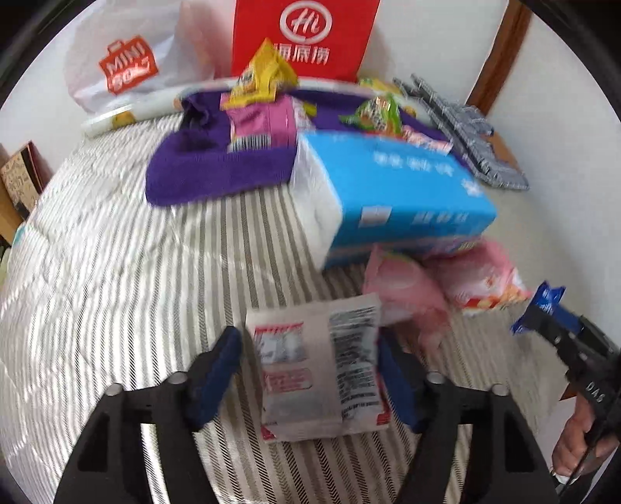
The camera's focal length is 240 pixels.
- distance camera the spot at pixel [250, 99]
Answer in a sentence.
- The spot at pixel [250, 99] sits about 0.172 metres away.
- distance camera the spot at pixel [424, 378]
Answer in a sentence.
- The spot at pixel [424, 378] sits about 0.072 metres away.
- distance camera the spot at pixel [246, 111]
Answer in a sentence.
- The spot at pixel [246, 111] sits about 0.178 metres away.
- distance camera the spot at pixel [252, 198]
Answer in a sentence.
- The spot at pixel [252, 198] sits about 0.181 metres away.
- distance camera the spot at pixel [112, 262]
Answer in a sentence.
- The spot at pixel [112, 262] sits about 0.133 metres away.
